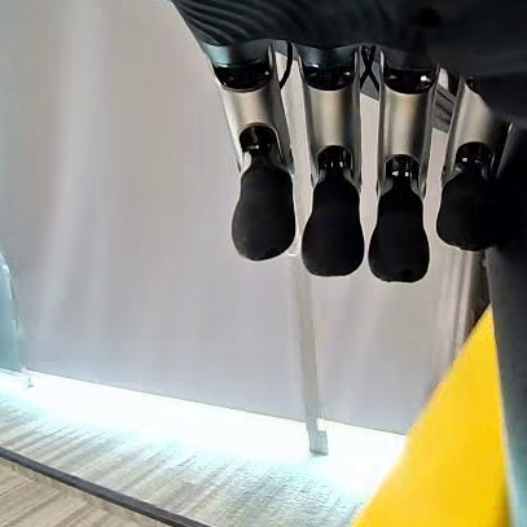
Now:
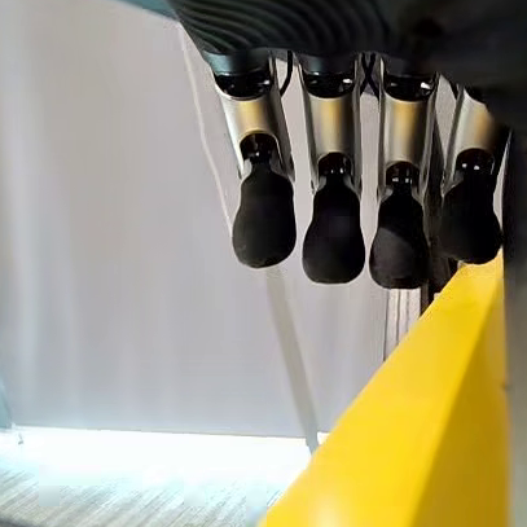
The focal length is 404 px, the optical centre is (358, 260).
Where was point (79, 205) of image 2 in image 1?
[127, 171]
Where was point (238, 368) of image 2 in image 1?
[252, 346]
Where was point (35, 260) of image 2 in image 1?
[75, 217]
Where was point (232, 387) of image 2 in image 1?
[243, 363]
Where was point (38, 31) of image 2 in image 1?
[114, 4]
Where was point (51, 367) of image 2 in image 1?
[72, 318]
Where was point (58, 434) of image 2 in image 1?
[68, 383]
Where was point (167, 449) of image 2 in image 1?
[171, 412]
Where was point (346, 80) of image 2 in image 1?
on the gripper
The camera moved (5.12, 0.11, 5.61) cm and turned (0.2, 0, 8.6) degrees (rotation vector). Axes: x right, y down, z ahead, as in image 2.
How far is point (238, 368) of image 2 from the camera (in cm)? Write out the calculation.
Same point in image 1: (252, 346)
Lens distortion: small
With the camera's turn undone = (252, 346) rotated by (-0.2, 0, -8.6) degrees = (266, 362)
Disparity in x = 266 - 238 = 28 px
Pixels from centre = 266 - 358 = -92 px
Depth = (focal length * move right - pixels from centre * move ahead) / disparity = (404 * 5.12 - (-92) * 5.61) / 28 = (2068.48 - (-516.12)) / 28 = 2584.6 / 28 = 92.3 cm
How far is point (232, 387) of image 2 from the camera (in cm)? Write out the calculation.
Same point in image 1: (243, 363)
Lens distortion: small
With the camera's turn undone = (243, 363) rotated by (-0.2, 0, -8.6) degrees = (260, 381)
Disparity in x = 260 - 232 = 28 px
Pixels from centre = 260 - 358 = -98 px
Depth = (focal length * move right - pixels from centre * move ahead) / disparity = (404 * 5.12 - (-98) * 5.61) / 28 = (2068.48 - (-549.78)) / 28 = 2618.26 / 28 = 93.5 cm
